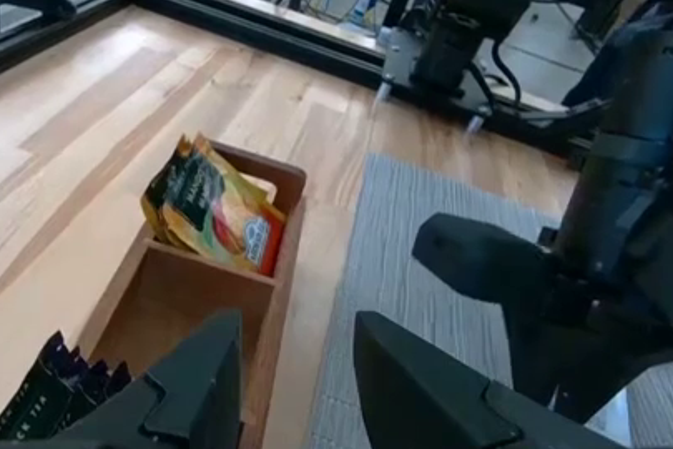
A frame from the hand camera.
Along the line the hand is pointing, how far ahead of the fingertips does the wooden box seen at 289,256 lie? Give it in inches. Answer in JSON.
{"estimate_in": 6.4}

